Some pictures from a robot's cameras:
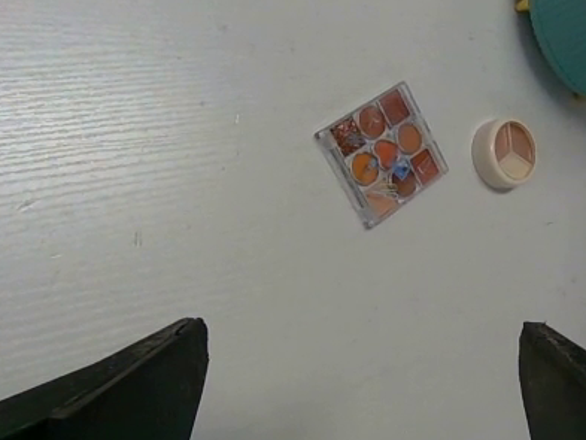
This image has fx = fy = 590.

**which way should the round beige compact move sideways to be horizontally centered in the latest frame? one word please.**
left

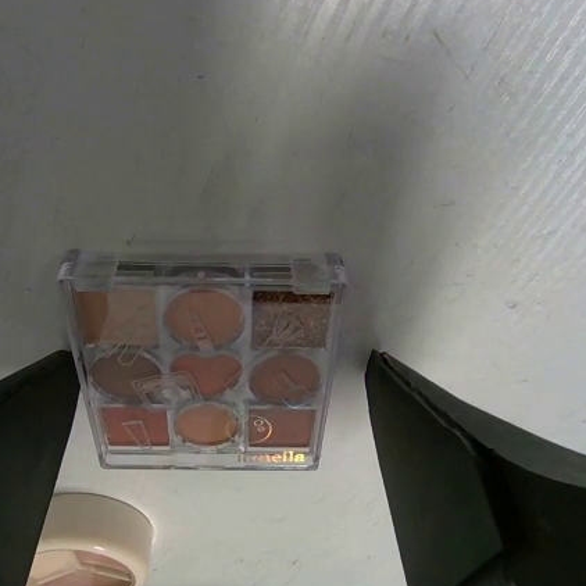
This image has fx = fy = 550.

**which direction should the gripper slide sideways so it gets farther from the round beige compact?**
right

